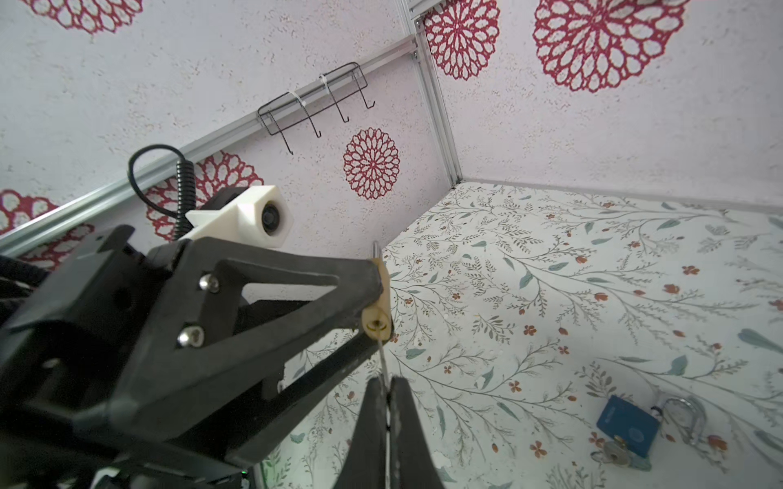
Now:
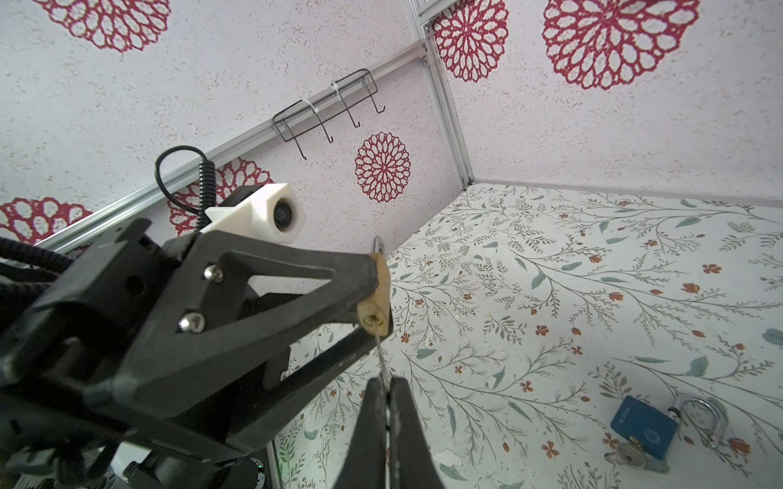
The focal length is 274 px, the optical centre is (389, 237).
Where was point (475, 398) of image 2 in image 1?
[464, 398]
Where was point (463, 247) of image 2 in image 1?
[451, 245]
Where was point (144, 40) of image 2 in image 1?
[117, 22]
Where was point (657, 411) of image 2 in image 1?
[640, 410]
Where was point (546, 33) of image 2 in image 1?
[536, 34]
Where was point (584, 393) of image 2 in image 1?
[571, 392]
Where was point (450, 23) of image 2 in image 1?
[441, 19]
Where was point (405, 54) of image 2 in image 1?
[396, 49]
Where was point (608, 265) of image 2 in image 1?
[593, 265]
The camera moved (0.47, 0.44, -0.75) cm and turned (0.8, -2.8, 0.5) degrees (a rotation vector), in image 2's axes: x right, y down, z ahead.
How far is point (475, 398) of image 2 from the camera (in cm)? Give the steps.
In image 1: (464, 398)
Lens distortion: small, but non-square pixels can throw off triangulation
Depth by eye ≈ 34.4 cm
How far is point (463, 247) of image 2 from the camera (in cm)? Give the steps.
In image 1: (451, 245)
Lens distortion: small
With the camera's turn undone = (451, 245) rotated by (-0.8, 2.8, -0.5) degrees = (465, 248)
Parallax in x = 465 - 463 = 2 px, too small to triangulate
Depth by eye ≈ 59.4 cm
